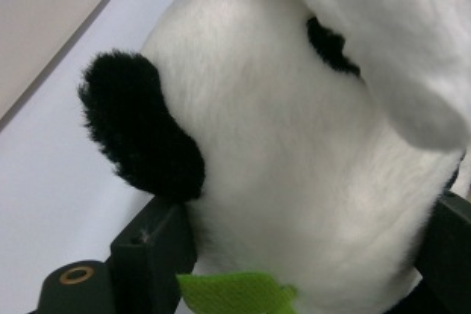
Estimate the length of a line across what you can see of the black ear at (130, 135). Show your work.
Actual size ≈ 1.8 cm
Edge pixels: (102, 150), (169, 115)
Size in pixels = √((169 − 102)² + (150 − 115)²) = 76 px
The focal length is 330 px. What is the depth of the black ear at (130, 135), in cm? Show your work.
Distance from the camera = focal length × actual size / size in pixels = 330 × 1.8 / 76 = 7.8 cm
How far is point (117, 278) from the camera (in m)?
0.068
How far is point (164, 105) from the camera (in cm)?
8.1
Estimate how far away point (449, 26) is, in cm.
7.3
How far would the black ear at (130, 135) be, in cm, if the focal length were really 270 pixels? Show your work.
Distance from the camera = focal length × actual size / size in pixels = 270 × 1.8 / 76 = 6.4 cm
